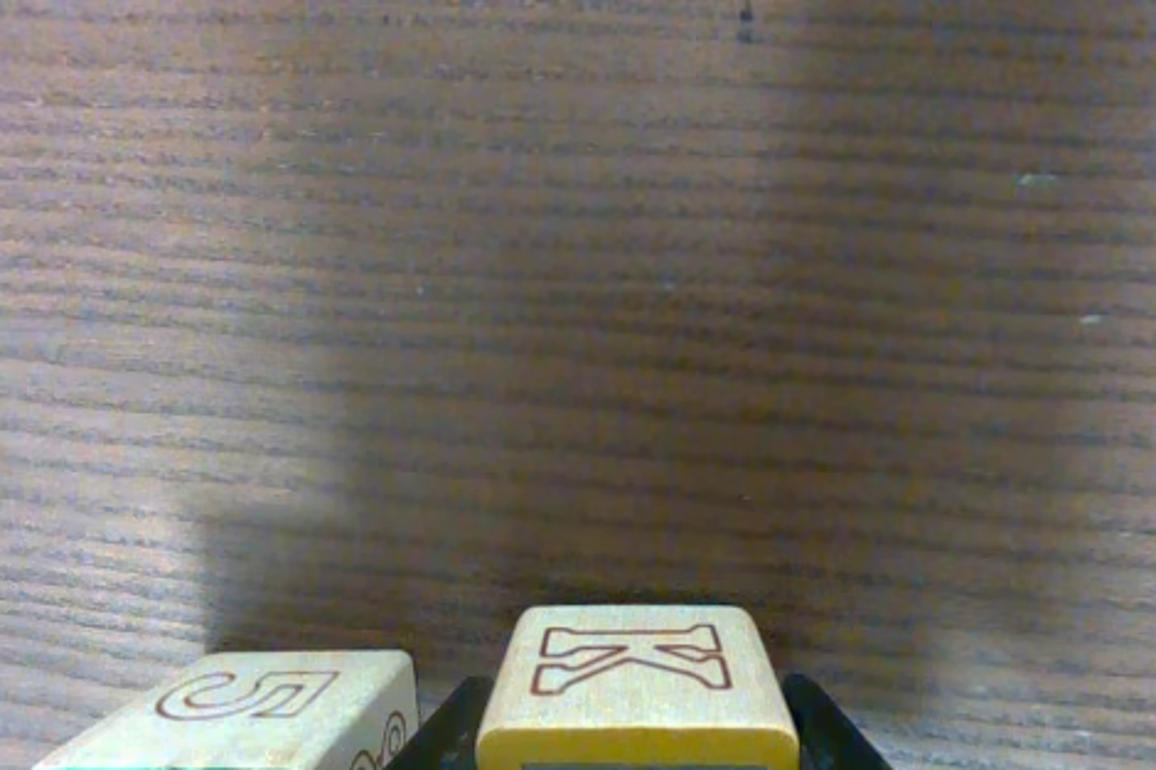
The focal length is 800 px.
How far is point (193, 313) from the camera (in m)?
0.103
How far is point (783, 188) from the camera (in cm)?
9.5
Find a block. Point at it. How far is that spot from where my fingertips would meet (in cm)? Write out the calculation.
Where the fingertips would meet: at (614, 726), depth ≈ 9.5 cm
Block: at (635, 746), depth ≈ 7.0 cm
Forward = object depth − fingertip depth = 7.0 − 9.5 = -2.5 cm
Right of the fingertips ≈ 0.2 cm
Down from the fingertips ≈ -0.7 cm
Straight-line distance = √(forward² + right² + down²) = √((-2.5)² + 0.2² + (-0.7)²) = 2.6 cm
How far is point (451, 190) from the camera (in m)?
0.098
